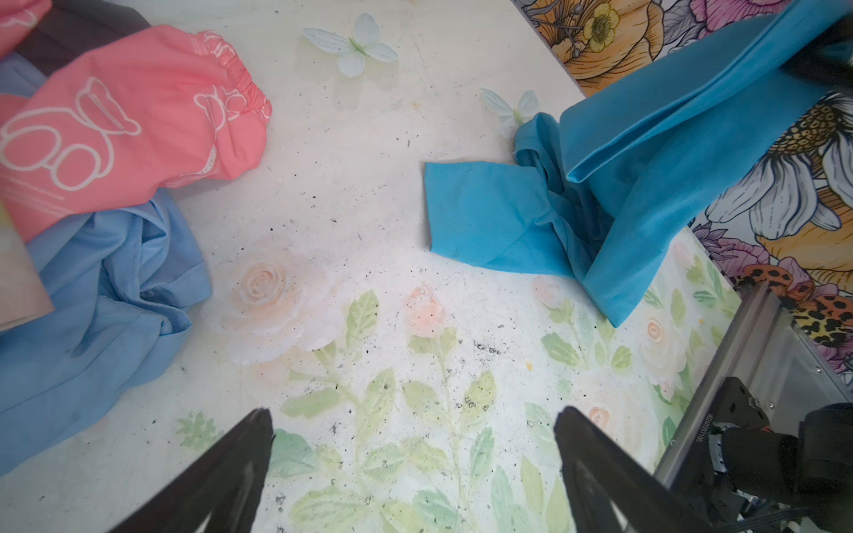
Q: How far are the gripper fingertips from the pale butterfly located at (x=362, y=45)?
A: 43.8 centimetres
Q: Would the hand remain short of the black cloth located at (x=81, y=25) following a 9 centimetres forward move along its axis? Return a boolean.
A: True
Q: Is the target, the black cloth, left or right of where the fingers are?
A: Left
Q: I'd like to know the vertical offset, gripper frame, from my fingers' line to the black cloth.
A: 13.1 centimetres up
